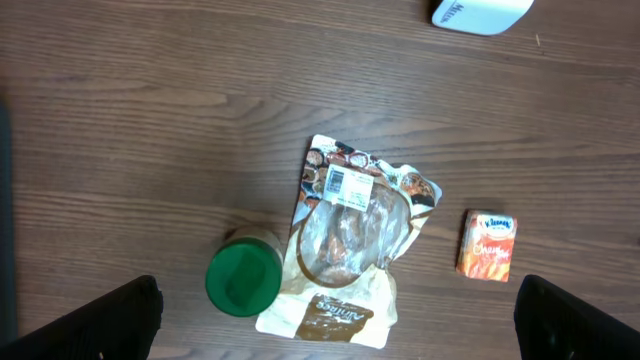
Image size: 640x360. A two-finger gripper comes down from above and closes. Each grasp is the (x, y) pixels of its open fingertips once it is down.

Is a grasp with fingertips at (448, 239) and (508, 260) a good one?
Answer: Yes

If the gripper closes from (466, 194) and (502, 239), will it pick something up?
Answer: No

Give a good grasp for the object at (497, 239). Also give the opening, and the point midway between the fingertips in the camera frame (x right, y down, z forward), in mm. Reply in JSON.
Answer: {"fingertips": [[468, 279], [490, 206]], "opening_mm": 90, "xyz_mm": [187, 74, 384]}

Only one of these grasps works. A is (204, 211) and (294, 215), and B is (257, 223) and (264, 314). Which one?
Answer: B

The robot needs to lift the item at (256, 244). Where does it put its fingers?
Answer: [[204, 254], [290, 285]]

